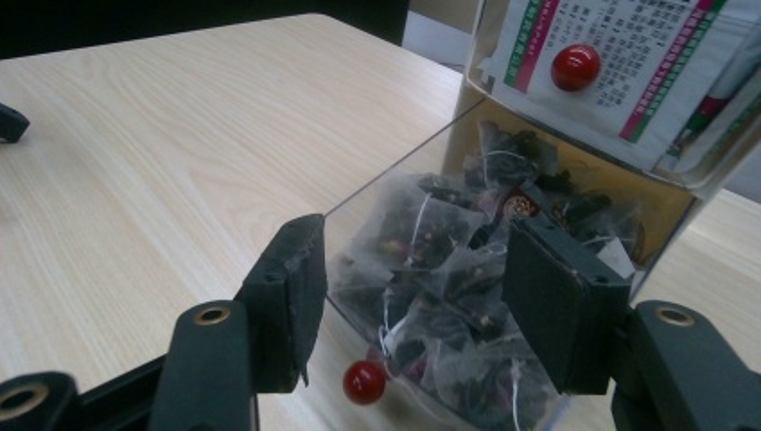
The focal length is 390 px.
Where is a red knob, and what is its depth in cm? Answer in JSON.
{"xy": [575, 70], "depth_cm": 14.6}
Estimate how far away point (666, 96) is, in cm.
14.1
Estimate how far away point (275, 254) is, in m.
0.080
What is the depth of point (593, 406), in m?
0.193
